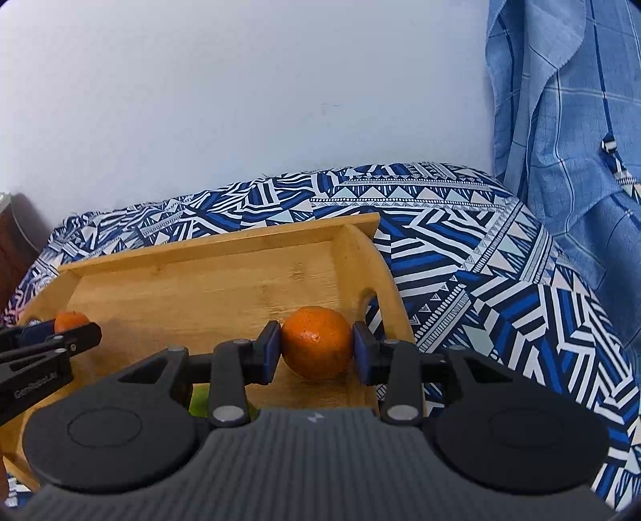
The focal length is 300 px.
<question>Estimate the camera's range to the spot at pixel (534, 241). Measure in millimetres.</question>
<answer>257 mm.</answer>
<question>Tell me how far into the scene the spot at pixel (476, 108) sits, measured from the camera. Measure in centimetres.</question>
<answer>38.1 cm.</answer>
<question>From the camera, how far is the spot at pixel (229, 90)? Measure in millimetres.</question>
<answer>354 mm.</answer>
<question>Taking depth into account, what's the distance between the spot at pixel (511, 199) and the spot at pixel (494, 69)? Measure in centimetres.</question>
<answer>19.5 cm.</answer>
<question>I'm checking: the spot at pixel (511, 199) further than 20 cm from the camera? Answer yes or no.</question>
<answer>Yes.</answer>
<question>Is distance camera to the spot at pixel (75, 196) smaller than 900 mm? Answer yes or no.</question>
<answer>Yes.</answer>
